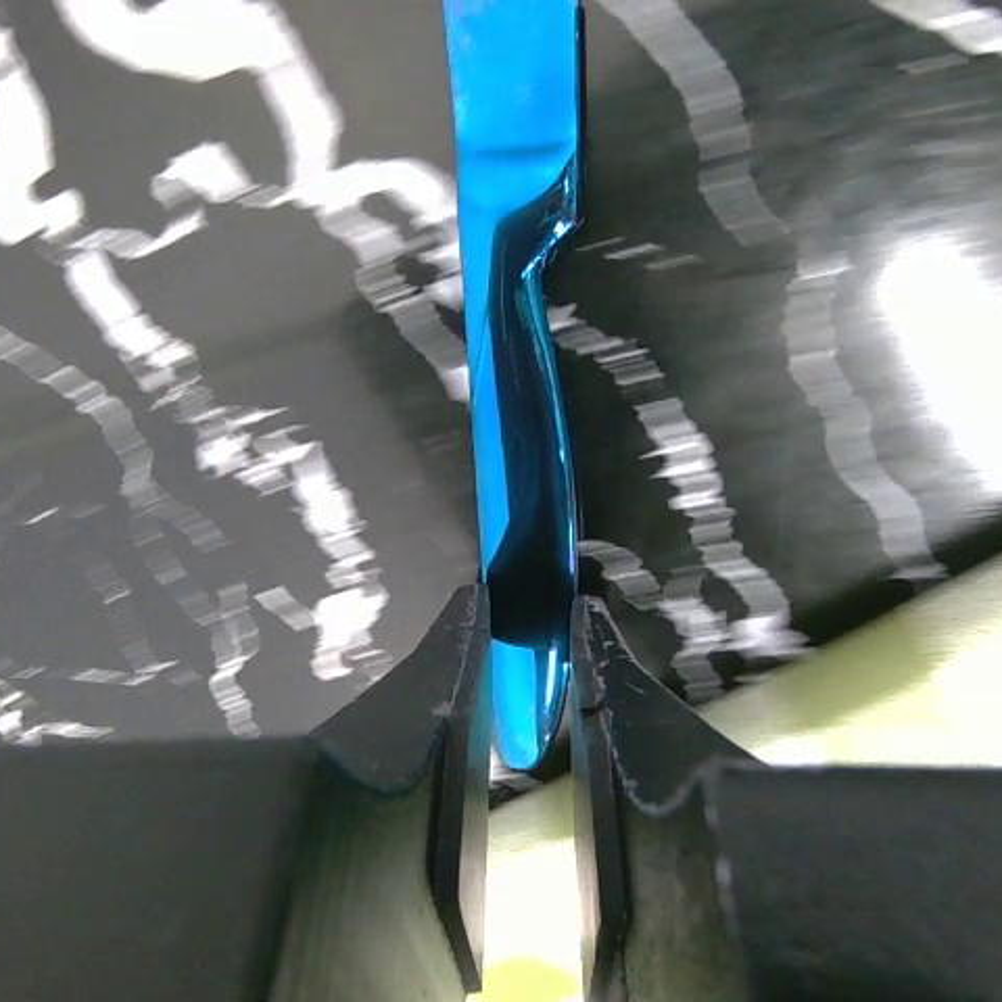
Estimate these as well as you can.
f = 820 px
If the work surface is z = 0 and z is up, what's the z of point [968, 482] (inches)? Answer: 0.0 in.
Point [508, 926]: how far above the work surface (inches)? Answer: 0.8 in.
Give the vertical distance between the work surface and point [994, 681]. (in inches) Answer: 0.7 in.
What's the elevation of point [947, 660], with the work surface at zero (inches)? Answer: 0.7 in.
